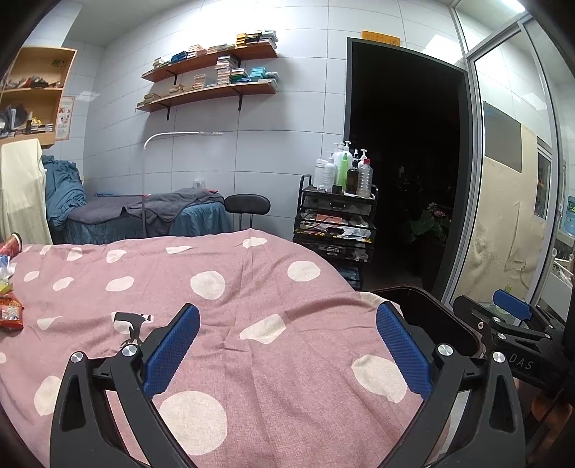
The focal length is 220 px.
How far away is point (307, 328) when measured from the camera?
27.8 cm

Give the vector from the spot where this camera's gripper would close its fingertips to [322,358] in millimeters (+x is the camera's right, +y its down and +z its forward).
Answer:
(36, 89, 79)

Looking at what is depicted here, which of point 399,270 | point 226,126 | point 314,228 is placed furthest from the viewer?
point 399,270

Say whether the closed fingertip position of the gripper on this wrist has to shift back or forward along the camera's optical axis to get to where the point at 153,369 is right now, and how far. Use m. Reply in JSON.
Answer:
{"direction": "back", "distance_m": 0.070}

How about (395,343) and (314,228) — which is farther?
(314,228)

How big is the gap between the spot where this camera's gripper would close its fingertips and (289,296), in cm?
26.5

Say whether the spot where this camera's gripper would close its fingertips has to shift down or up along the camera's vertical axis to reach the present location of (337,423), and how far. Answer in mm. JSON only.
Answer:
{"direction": "down", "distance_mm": 113}

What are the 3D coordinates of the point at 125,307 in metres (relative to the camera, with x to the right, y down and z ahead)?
(-0.268, 0.109, 0.281)

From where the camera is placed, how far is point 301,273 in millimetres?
433

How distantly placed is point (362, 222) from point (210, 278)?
72.0cm

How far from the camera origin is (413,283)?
2003 mm

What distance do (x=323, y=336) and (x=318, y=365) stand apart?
56 millimetres

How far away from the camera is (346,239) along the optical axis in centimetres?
83.7

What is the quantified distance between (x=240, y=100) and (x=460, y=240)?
1.915 meters

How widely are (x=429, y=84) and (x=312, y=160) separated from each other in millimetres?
1468

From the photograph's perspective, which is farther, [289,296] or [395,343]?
[289,296]

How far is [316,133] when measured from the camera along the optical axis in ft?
4.317

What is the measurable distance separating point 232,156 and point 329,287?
4.479ft

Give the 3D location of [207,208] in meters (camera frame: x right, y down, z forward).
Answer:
(-0.457, -0.186, 1.188)

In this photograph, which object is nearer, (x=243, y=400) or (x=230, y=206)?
(x=243, y=400)

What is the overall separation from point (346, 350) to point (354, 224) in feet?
2.443

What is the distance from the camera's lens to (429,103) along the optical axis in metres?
1.562

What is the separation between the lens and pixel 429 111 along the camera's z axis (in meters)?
1.662

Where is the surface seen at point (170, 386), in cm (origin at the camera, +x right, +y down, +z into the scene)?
(-11.8, 14.4, 16.3)

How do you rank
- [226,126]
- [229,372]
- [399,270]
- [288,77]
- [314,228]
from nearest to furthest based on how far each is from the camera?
1. [229,372]
2. [314,228]
3. [288,77]
4. [226,126]
5. [399,270]

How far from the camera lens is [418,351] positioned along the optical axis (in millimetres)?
68

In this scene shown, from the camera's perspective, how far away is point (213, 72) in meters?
1.276
